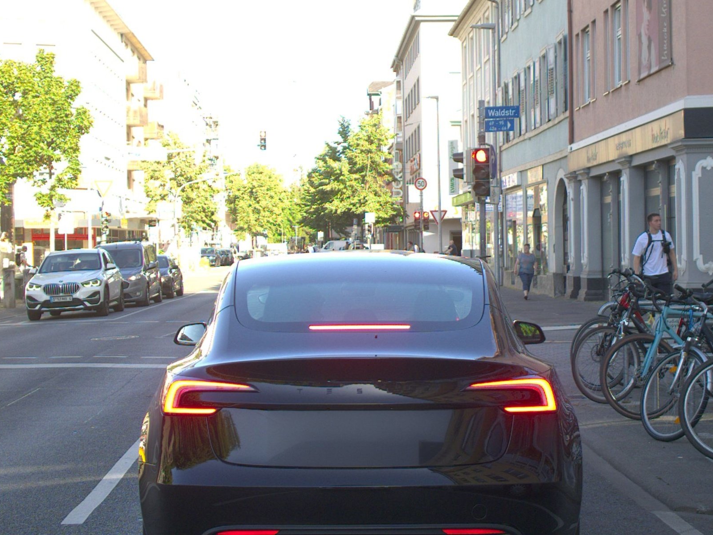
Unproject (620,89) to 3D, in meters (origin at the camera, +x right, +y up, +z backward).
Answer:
(6.06, 4.06, -35.03)

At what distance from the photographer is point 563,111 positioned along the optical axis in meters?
42.5

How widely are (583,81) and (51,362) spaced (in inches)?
908

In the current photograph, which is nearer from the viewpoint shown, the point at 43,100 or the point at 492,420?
the point at 492,420

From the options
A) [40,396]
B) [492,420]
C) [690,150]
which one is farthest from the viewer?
[690,150]

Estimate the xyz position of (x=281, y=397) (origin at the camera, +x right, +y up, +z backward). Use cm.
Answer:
(-28, -49, -579)

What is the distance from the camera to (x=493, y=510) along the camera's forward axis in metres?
5.71

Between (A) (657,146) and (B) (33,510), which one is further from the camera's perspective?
(A) (657,146)

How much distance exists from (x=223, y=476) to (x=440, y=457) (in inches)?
31.9

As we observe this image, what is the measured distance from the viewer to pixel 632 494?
366 inches

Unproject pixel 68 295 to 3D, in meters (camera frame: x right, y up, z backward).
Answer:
(-6.49, -0.63, -34.42)

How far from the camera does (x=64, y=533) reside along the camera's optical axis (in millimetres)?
8012

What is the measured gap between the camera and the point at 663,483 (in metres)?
9.63

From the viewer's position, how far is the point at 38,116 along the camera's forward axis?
148 feet

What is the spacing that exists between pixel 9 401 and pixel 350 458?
32.0ft

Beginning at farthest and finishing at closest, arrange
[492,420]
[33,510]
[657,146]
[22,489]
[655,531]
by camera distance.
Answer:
[657,146], [22,489], [33,510], [655,531], [492,420]

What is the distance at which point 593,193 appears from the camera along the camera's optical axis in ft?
128

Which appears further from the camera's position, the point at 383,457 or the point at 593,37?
the point at 593,37

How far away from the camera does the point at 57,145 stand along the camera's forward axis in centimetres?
4406

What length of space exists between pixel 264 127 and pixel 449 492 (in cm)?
5940

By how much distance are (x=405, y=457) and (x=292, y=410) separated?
0.46m

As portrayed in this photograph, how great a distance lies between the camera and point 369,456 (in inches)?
226

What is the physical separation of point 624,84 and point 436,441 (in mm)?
29930
